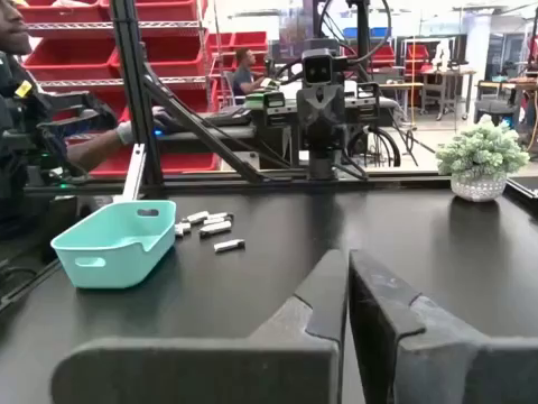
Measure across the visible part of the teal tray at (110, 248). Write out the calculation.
Physical span ≈ 16.1 cm
Edge pixels: (67, 274), (175, 215)
Span in pixels = √((175 - 67)² + (274 - 215)²) = 123 px
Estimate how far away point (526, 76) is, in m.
4.453
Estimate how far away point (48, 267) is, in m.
0.477
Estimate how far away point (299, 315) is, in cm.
6.7
